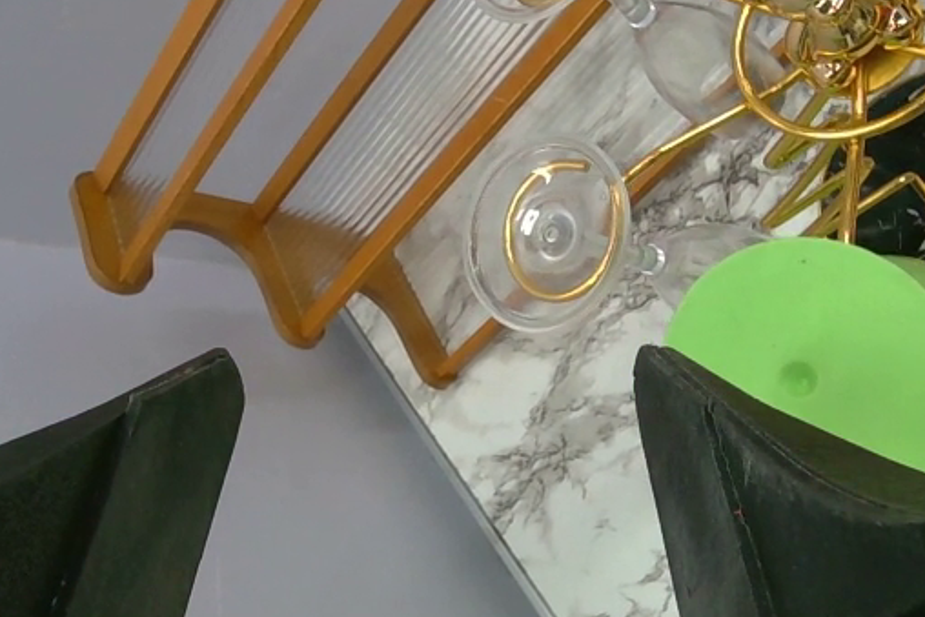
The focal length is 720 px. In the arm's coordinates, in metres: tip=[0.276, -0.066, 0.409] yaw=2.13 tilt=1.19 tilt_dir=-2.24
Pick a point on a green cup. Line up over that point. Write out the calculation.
Green cup: at (862, 344)
Where the gripper would land: (857, 393)
Gap right in the image ≈ 0.063 m
Gap up in the image ≈ 0.005 m
Image right, in the arm's axes = (cos(yaw), sin(yaw)) = (cos(2.13), sin(2.13)) = (-0.531, 0.848)
Image up, in the arm's axes = (-sin(yaw), cos(yaw)) = (-0.848, -0.531)
Move = gap right × image right + gap up × image up = 0.063 × (-0.531, 0.848) + 0.005 × (-0.848, -0.531) = (-0.038, 0.051) m
New position = tip + move = (0.276, -0.066) + (-0.038, 0.051) = (0.238, -0.015) m
Distance to move = √((-0.038)² + 0.051²) = 0.064 m
Lined up before moving (within 0.02 m)? 0.064 ≥ 0.02, so no
